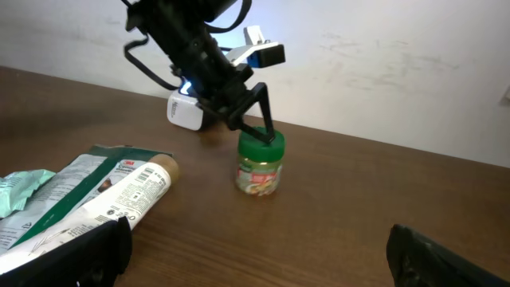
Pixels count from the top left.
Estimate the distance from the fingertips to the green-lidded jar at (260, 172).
About 26.4 cm
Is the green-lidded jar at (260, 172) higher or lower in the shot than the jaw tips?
Higher
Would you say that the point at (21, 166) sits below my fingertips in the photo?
No
